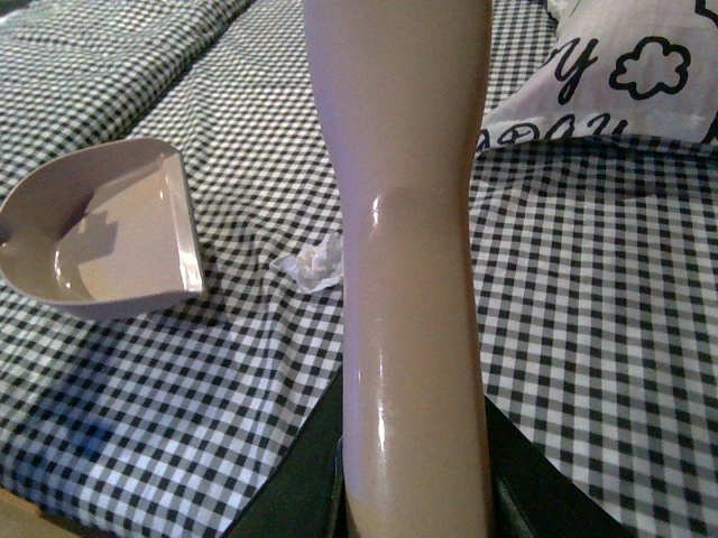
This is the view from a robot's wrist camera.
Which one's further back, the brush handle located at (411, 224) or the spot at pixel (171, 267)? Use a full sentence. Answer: Between the brush handle located at (411, 224) and the spot at pixel (171, 267), the one lying at greater depth is the spot at pixel (171, 267).
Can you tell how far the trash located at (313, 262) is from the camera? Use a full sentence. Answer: Relative to the camera, the trash located at (313, 262) sits at a depth of 510 mm.
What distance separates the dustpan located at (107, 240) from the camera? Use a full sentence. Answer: The distance from the camera to the dustpan located at (107, 240) comes out to 501 mm.
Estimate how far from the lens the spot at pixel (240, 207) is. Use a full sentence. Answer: Relative to the camera, the spot at pixel (240, 207) sits at a depth of 625 mm.
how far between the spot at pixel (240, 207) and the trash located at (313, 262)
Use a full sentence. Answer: The distance separating the spot at pixel (240, 207) and the trash located at (313, 262) is roughly 181 mm.
